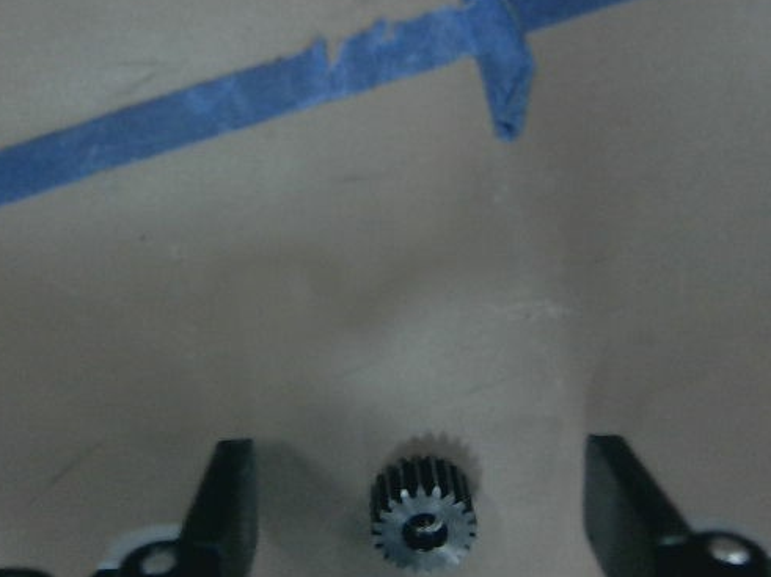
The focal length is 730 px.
[request] I'd like to know the vertical offset, gripper frame, from my fingers' line to the small dark toothed bearing gear.
[reply] Down 0.001 m.
